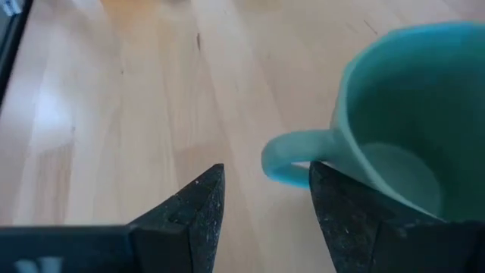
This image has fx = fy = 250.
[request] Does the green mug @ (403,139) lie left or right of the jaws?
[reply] Right.
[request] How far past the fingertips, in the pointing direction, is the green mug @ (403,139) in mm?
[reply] About 50 millimeters.
